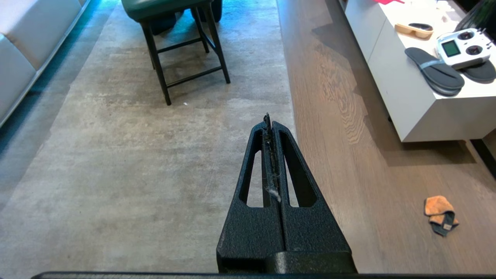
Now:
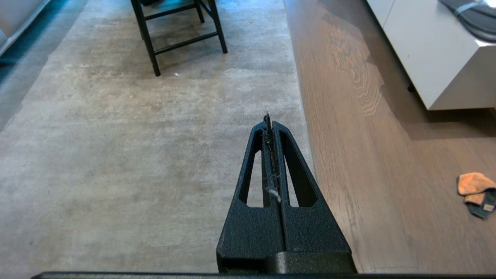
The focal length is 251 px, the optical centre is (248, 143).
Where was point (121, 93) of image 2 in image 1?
[137, 122]
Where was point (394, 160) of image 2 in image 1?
[373, 184]
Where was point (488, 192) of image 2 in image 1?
[447, 213]
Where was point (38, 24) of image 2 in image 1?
[58, 53]
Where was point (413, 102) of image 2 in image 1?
[392, 132]
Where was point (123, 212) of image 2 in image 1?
[144, 230]
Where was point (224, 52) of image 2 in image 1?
[227, 82]
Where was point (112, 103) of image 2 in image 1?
[130, 131]
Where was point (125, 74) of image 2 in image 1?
[140, 103]
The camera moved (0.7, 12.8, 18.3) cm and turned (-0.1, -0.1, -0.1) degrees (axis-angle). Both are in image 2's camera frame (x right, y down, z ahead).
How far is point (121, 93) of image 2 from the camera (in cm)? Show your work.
Match in image 1: (137, 122)
Lens distortion: small
With the camera's turn undone = (137, 122) rotated by (0.1, 0.1, 0.1) degrees = (138, 121)
Shift in y = 121 - 93 = 28 px
Pixels from centre = 121 - 143 = -22 px
Depth = (focal length * move down - pixels from centre * move ahead) / shift = (251 * 12.8 - (-22) * 18.3) / 28 = (3212.8 - (-402.6)) / 28 = 3615.4 / 28 = 129.1 cm
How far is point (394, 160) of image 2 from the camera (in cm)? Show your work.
Match in image 1: (373, 184)
Lens distortion: small
With the camera's turn undone = (373, 184) rotated by (0.1, 0.1, 0.1) degrees = (373, 184)
Shift in y = 184 - 160 = 24 px
Pixels from centre = 184 - 143 = 41 px
Depth = (focal length * move down - pixels from centre * move ahead) / shift = (251 * 12.8 - 41 * 18.3) / 24 = (3212.8 - 750.3) / 24 = 2462.5 / 24 = 102.6 cm
